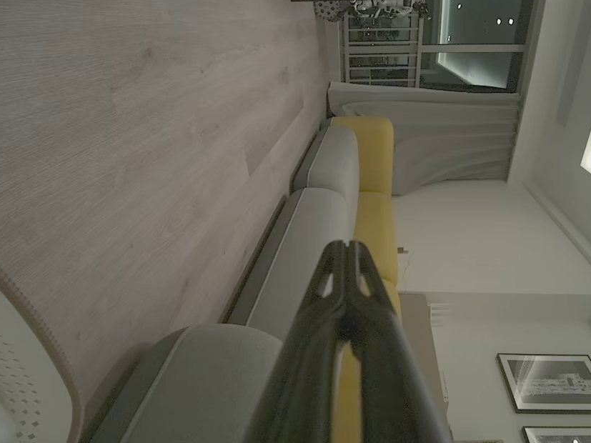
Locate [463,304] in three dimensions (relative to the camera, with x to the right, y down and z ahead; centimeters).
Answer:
(121.4, 61.1, 240.7)

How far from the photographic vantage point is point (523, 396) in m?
1.956

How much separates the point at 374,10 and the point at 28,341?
3.211 m

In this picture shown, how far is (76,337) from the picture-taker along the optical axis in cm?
65.8

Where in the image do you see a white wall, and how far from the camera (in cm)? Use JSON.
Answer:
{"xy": [472, 234], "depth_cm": 294.4}

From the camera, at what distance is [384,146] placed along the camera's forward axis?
115.51 inches

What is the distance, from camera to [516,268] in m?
2.521

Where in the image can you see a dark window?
[479,28]

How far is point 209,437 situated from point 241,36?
1.281m

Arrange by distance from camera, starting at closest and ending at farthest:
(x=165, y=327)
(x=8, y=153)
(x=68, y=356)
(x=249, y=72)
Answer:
(x=8, y=153) < (x=68, y=356) < (x=165, y=327) < (x=249, y=72)

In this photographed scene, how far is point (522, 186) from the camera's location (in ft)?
12.025

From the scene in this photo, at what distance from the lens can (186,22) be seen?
0.962m

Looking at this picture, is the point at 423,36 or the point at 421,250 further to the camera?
the point at 423,36

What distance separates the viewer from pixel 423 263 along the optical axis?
8.780 feet

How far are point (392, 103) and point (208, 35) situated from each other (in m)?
2.708

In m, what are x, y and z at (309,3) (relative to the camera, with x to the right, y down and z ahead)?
(0.100, -1.624, 2.540)

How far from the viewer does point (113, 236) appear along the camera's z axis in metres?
0.737

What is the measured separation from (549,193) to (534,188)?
199 millimetres

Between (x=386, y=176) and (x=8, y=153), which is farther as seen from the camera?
(x=386, y=176)
